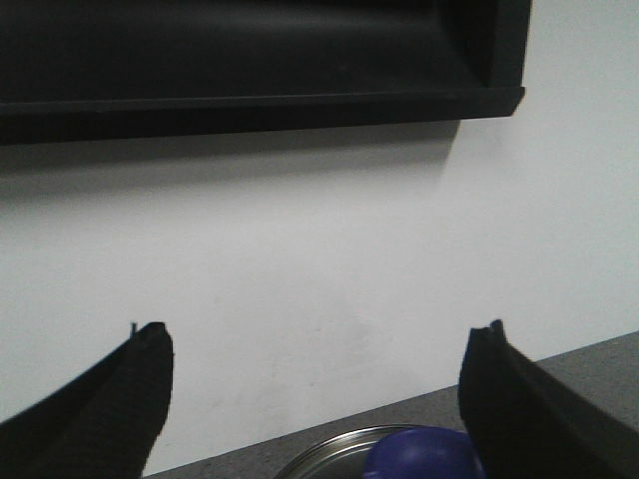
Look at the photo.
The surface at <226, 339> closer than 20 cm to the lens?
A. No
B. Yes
A
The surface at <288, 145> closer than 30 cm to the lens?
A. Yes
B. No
B
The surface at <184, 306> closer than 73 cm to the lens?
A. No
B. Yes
B
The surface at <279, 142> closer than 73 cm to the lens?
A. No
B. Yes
B
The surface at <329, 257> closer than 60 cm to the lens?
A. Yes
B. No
A
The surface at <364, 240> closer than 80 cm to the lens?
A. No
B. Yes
B
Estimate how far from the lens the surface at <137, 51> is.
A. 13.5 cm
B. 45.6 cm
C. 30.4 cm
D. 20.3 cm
C
